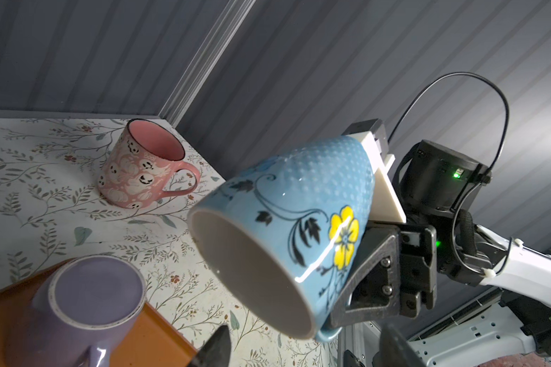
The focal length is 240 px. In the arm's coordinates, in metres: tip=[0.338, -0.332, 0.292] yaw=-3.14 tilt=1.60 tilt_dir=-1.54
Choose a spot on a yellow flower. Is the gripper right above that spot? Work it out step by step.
Yellow flower: pixel (344, 236)
Where the gripper would land: (302, 339)
Offset right in the picture: about -0.003 m
Offset up in the picture: about 0.027 m
Picture right, in the arm's axes = (cos(yaw), sin(yaw)) = (cos(-3.14), sin(-3.14)) = (-1.000, -0.002)
Picture up, in the arm's axes = (-sin(yaw), cos(yaw)) = (0.002, -1.000)
Move = offset right * picture right + offset up * picture up = -0.003 * (-1.000, -0.002) + 0.027 * (0.002, -1.000) = (0.003, -0.027) m
New position = tip + move = (0.338, -0.332) + (0.003, -0.027) = (0.341, -0.359) m
Distance to move = sqrt(0.003^2 + (-0.027)^2) = 0.027 m
Lined up (within 0.02 m)? 0.027 >= 0.02, so no
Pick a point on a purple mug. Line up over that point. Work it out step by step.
Purple mug: pixel (76, 311)
Where the gripper would land: (302, 339)
Offset right in the picture: about -0.094 m
Offset up in the picture: about 0.081 m
Picture right, in the arm's axes = (cos(yaw), sin(yaw)) = (cos(-3.14), sin(-3.14)) = (-1.000, -0.002)
Picture up, in the arm's axes = (-sin(yaw), cos(yaw)) = (0.002, -1.000)
Move = offset right * picture right + offset up * picture up = -0.094 * (-1.000, -0.002) + 0.081 * (0.002, -1.000) = (0.094, -0.081) m
New position = tip + move = (0.338, -0.332) + (0.094, -0.081) = (0.432, -0.413) m
Distance to move = sqrt(0.094^2 + (-0.081)^2) = 0.124 m
Lined up to begin with (within 0.02 m)? 0.124 >= 0.02, so no
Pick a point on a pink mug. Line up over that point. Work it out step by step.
Pink mug: pixel (141, 166)
Where the gripper would land: (302, 339)
Offset right in the picture: about -0.172 m
Offset up in the picture: about 0.282 m
Picture right, in the arm's axes = (cos(yaw), sin(yaw)) = (cos(-3.14), sin(-3.14)) = (-1.000, -0.002)
Picture up, in the arm's axes = (-sin(yaw), cos(yaw)) = (0.002, -1.000)
Move = offset right * picture right + offset up * picture up = -0.172 * (-1.000, -0.002) + 0.282 * (0.002, -1.000) = (0.173, -0.282) m
New position = tip + move = (0.338, -0.332) + (0.173, -0.282) = (0.511, -0.614) m
Distance to move = sqrt(0.173^2 + (-0.282)^2) = 0.331 m
Lined up to begin with (within 0.02 m)? 0.331 >= 0.02, so no
